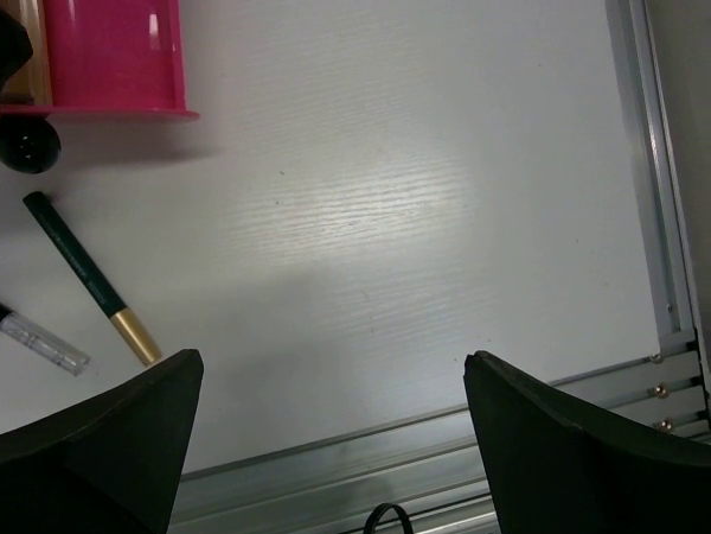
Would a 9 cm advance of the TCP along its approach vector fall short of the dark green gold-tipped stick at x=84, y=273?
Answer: yes
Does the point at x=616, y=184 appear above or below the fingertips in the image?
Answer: above
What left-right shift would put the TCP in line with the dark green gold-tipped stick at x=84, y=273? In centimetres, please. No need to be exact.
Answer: left 16
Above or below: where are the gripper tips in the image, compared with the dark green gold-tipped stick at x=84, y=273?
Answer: below
